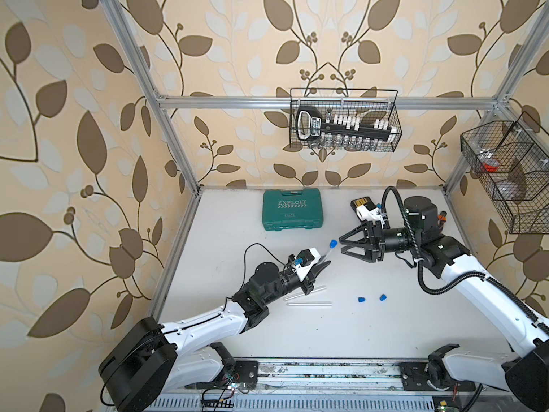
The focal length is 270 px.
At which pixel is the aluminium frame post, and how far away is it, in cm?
(171, 127), 102.0 cm
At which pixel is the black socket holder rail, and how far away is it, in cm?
(309, 125), 86.4 cm
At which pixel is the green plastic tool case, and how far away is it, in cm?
(283, 208), 108.9 cm
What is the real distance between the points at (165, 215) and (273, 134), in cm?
51.7
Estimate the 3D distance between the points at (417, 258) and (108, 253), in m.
0.808
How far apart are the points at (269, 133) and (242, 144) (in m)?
0.133
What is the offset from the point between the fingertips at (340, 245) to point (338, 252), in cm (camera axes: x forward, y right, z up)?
2.6, -0.2, -2.1
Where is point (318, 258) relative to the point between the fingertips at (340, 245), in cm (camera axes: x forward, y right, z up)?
-2.3, -5.6, -2.8
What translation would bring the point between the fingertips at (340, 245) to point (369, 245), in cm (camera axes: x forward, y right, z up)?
-6.6, 5.5, 0.9
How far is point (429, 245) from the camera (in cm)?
56.8
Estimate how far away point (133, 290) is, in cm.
84.5
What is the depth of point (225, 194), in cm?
123.2
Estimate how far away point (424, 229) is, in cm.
57.2
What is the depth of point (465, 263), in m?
0.528
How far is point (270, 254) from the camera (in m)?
0.642
